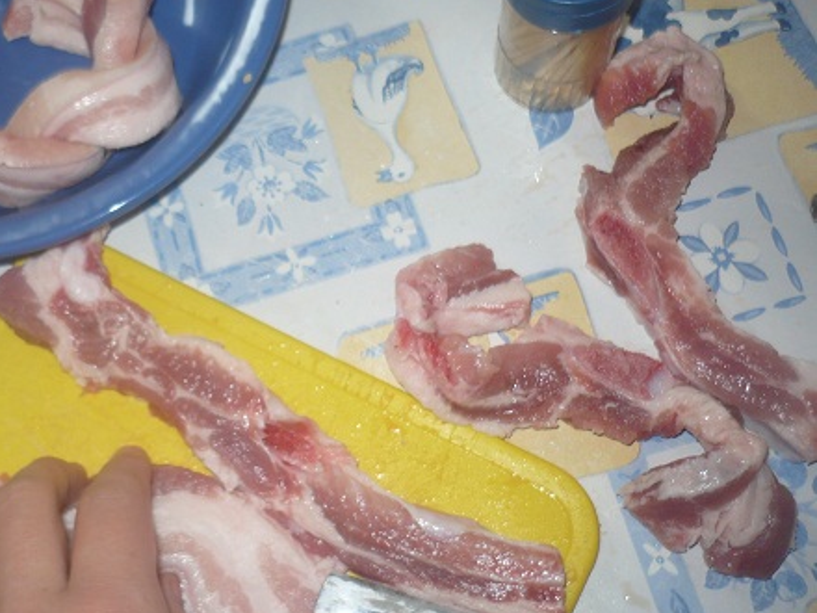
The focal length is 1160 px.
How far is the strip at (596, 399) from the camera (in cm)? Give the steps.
Opposite edges: (395, 287), (792, 544)
True size ≈ 16.5 cm
Apparent size = √((792 − 395)² + (544 − 287)²) = 473 px
Distance = focal length × true size ÷ apparent size = 1160 × 16.5 ÷ 473 = 40.5 cm
